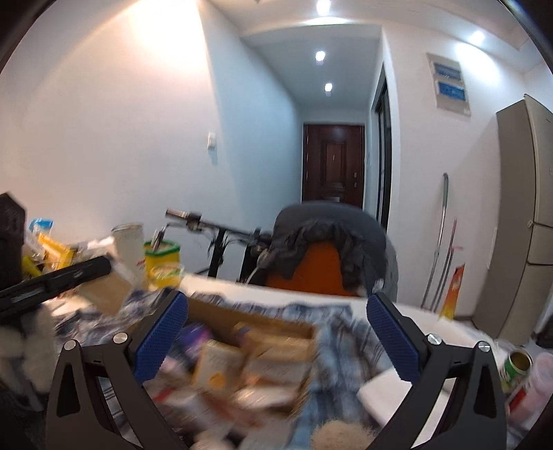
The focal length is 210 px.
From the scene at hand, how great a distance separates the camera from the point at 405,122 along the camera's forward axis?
1100 mm

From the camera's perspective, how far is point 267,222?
2489 mm

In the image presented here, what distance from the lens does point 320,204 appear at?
2.515 feet

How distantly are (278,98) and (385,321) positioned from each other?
294.3 centimetres

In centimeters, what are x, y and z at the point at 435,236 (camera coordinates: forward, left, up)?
(116.6, -110.6, -3.9)

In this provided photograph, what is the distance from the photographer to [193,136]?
3.769 ft

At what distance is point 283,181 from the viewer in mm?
2996

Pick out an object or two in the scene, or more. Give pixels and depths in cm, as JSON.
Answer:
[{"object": "carton", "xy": [106, 294], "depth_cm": 14.5}, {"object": "box", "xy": [249, 318], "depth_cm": 25.9}]

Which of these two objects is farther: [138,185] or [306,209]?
[138,185]

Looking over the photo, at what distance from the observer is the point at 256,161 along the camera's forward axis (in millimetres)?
2060

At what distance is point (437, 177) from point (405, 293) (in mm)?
852

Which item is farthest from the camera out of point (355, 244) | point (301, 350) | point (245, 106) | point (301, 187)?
point (301, 187)

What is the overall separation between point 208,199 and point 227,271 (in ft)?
2.07

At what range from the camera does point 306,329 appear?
9.46 inches

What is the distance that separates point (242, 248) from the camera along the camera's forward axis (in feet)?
6.39

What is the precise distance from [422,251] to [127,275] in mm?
1570

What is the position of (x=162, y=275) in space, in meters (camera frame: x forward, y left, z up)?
(0.444, 0.266, -0.105)

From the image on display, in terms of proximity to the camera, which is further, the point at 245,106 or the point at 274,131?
the point at 274,131
